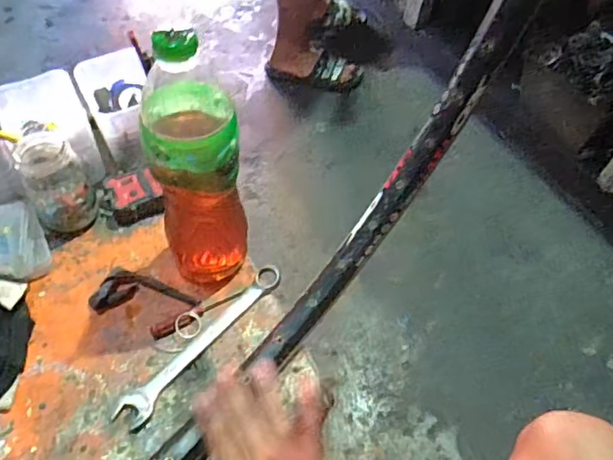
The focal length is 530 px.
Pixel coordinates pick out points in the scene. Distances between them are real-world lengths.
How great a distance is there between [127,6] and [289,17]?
66.9 centimetres

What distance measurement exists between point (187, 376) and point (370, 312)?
64.9 cm

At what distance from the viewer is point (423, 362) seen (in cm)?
102.9

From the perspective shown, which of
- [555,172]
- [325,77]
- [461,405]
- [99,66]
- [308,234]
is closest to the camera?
[99,66]

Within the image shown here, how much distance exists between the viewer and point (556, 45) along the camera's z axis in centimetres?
131.7

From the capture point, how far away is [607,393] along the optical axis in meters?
1.01

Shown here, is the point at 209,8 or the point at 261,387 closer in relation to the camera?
the point at 261,387

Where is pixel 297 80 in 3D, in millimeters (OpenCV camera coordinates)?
(-25, -418, 1475)

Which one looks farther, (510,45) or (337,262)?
(510,45)

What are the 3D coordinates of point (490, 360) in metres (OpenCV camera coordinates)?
(0.364, 0.258, 1.042)

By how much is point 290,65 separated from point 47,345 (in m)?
1.12

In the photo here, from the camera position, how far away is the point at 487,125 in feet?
4.46

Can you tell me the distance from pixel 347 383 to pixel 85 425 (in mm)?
600

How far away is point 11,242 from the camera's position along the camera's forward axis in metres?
0.53

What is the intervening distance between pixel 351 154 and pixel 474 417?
0.69 meters

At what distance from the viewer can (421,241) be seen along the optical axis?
46.50 inches

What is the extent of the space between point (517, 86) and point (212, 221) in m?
1.14

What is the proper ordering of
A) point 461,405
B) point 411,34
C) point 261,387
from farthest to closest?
point 411,34
point 461,405
point 261,387

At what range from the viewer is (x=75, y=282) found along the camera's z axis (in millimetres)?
551

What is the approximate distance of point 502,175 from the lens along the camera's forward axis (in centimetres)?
134.8

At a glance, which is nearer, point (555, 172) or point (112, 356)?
point (112, 356)

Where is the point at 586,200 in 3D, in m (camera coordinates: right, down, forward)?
(0.663, -0.070, 1.247)

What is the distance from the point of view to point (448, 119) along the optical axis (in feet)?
1.46
